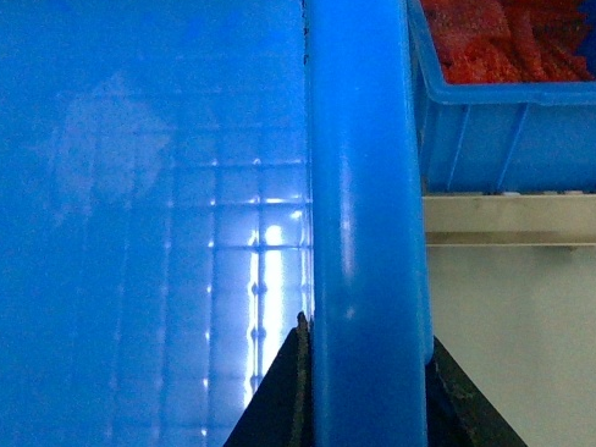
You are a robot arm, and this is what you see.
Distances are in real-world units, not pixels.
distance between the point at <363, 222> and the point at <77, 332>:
0.188 metres
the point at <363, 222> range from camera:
0.075 metres
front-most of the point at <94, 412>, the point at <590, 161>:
The point at <94, 412>
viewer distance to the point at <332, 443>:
0.068 metres
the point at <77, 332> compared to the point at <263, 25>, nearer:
The point at <77, 332>
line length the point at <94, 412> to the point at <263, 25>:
0.212 metres
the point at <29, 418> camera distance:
0.216 metres
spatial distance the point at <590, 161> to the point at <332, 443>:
0.687 metres
